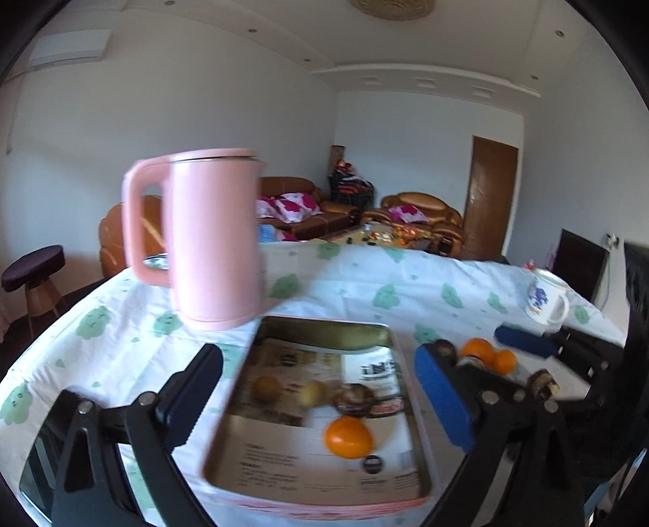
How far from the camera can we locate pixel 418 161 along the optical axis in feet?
12.243

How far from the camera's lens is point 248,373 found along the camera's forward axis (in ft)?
0.768

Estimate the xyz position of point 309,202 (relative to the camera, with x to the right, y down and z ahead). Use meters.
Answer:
(-0.102, -0.977, 3.155)

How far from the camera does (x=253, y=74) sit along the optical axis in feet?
7.573

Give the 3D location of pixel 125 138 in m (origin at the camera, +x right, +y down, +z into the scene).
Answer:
(-1.702, -1.237, 1.434)

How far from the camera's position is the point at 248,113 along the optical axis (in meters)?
2.532

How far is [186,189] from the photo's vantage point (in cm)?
24.1

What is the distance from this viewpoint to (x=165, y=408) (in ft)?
0.207

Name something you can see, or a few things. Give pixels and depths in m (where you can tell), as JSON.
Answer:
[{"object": "tall pink kettle", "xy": [211, 239], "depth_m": 0.271}, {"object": "metal tray", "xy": [325, 324], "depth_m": 0.277}, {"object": "white mug", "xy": [546, 302]}, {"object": "dark brown fruit", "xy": [354, 399], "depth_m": 0.198}, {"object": "phone", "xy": [37, 466]}]

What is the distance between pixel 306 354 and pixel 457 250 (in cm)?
333.9

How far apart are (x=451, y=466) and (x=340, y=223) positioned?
10.427 feet

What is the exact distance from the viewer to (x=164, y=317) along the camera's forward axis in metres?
0.311

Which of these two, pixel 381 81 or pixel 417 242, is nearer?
pixel 417 242

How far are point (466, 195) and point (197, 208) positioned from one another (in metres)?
4.422

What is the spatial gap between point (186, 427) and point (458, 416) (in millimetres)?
97

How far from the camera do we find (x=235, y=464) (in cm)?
14.6

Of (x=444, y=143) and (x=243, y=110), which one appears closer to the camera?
(x=243, y=110)

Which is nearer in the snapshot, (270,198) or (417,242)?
(417,242)
